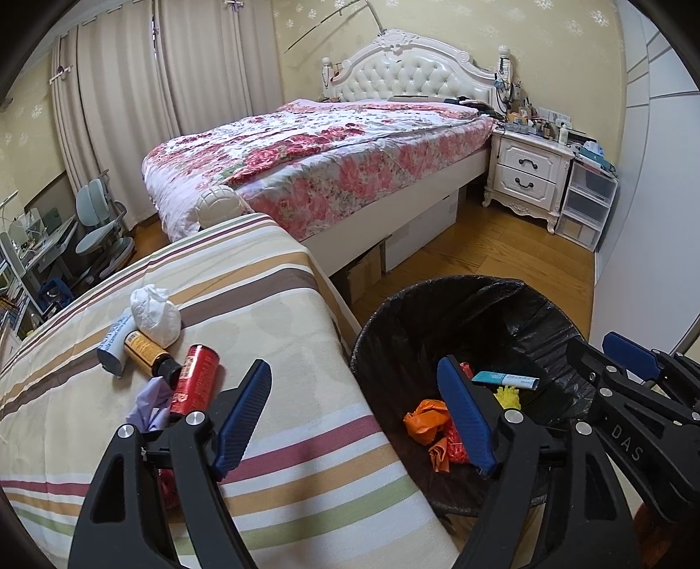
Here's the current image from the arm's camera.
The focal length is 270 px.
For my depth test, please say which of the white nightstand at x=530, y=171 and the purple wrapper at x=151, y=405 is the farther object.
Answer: white nightstand
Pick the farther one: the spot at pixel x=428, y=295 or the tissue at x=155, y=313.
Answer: spot at pixel x=428, y=295
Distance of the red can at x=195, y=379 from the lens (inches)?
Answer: 5.5
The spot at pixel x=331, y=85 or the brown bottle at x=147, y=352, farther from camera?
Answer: spot at pixel x=331, y=85
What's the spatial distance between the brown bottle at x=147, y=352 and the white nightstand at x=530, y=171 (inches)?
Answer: 71.1
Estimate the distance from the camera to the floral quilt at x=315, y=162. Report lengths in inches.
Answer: 24.0
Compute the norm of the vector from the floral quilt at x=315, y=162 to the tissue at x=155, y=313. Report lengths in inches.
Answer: 22.2
